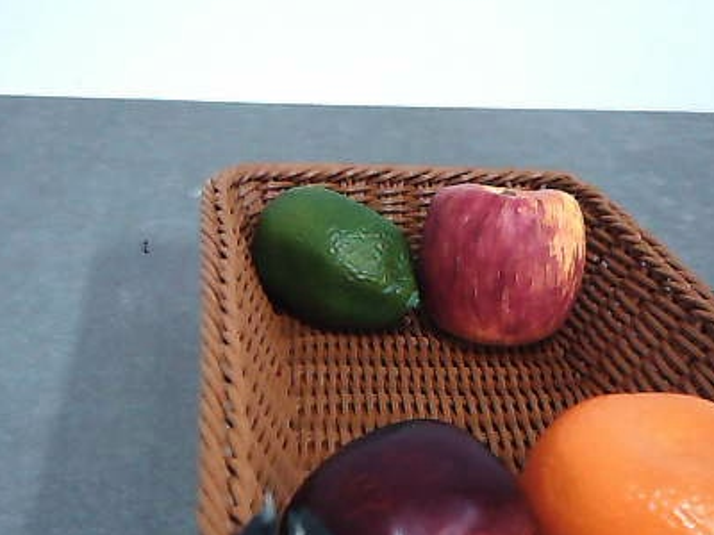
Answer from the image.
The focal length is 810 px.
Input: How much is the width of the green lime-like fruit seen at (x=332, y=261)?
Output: 8.2cm
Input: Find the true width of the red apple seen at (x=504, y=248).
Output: About 6.8cm.
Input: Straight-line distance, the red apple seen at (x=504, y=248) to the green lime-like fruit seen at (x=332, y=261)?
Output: 7.2cm or so.
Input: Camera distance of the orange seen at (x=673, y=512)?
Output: It's about 20.8cm away.
